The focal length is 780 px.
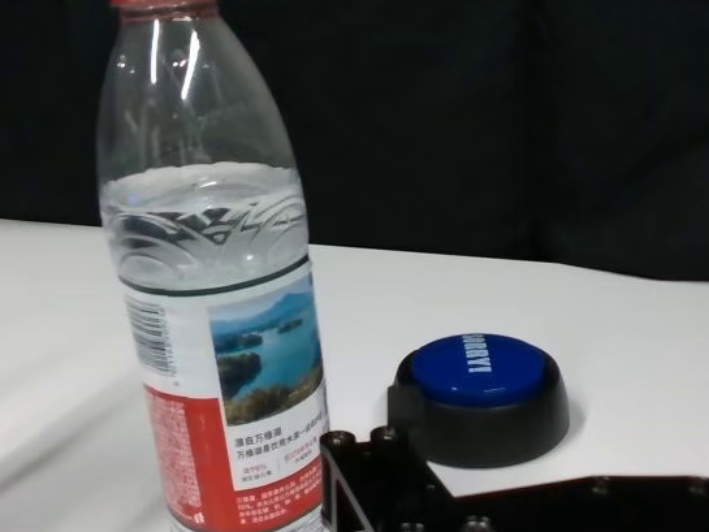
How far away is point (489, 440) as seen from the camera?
350 mm

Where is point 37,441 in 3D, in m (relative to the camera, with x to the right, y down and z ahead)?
(-0.163, 0.091, 0.413)

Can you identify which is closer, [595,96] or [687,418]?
[687,418]

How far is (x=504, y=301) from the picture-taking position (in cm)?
54.1

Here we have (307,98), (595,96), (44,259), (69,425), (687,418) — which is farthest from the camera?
(44,259)

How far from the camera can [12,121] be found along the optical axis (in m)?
0.746

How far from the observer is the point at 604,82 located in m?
0.530

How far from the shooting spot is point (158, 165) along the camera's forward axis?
0.227m

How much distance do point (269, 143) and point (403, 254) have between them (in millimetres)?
419

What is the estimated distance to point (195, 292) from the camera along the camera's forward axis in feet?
0.770

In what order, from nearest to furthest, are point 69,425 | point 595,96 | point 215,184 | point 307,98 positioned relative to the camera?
point 215,184, point 69,425, point 595,96, point 307,98

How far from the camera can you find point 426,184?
0.624 m

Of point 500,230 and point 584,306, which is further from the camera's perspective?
point 500,230

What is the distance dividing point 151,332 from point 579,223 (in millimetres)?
409

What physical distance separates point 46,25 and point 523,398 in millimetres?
539

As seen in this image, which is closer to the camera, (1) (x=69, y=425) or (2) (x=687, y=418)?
(2) (x=687, y=418)

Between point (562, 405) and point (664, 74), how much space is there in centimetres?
25.5

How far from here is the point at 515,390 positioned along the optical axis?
35.1 cm

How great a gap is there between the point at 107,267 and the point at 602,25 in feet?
1.418

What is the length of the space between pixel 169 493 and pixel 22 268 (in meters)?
0.474

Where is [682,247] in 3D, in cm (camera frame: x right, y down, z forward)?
(22.7, -1.3, 54.0)

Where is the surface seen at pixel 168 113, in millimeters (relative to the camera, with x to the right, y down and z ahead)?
(-52, -43, 227)

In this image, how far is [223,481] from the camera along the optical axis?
259mm
